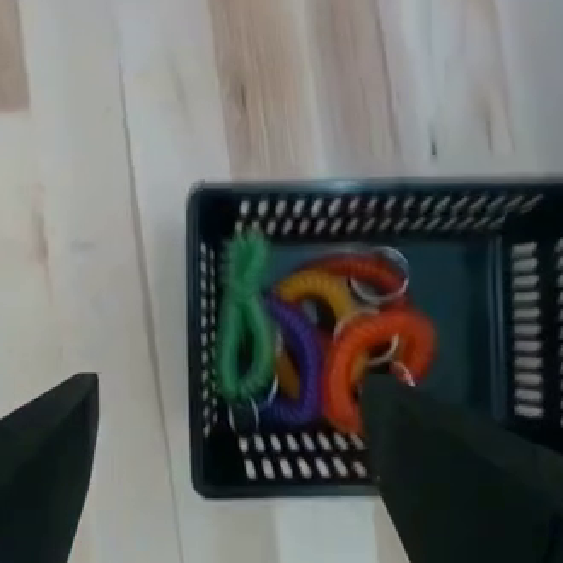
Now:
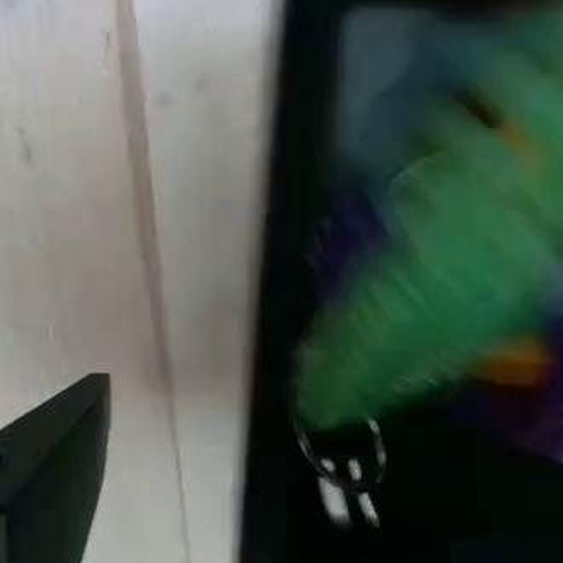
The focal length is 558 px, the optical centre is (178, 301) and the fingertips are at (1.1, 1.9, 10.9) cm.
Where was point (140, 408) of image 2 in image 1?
[146, 409]
